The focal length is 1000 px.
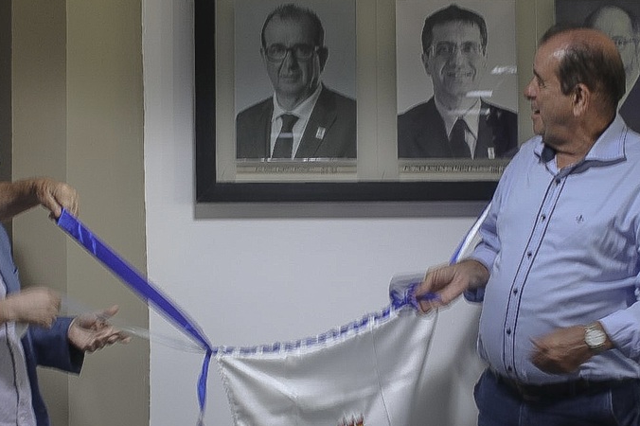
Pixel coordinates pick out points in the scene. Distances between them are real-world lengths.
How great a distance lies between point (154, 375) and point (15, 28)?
1.08m

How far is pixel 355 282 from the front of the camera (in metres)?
3.01

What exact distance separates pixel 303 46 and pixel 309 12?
104 millimetres

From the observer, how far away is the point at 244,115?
3024 mm

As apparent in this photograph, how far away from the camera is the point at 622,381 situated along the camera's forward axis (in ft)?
7.92

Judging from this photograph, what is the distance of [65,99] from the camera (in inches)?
116

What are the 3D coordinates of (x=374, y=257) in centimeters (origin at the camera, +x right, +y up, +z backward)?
(16, -13, -302)

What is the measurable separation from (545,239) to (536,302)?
6.4 inches

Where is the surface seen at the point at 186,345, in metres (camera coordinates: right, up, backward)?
(-0.37, -0.37, -2.77)

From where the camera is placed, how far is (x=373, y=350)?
2.69 meters

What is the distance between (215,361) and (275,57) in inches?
36.6

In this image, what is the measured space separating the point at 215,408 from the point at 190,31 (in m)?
1.13

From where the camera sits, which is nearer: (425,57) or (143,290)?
(143,290)

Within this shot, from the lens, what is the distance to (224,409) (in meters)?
2.98

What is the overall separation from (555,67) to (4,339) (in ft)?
4.93

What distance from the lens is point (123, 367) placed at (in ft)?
9.74

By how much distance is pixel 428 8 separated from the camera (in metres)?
3.04

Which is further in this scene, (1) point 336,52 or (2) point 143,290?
(1) point 336,52

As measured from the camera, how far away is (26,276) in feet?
9.58

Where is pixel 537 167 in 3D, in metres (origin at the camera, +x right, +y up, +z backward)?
(0.57, 0.12, -2.64)

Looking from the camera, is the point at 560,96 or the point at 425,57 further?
the point at 425,57
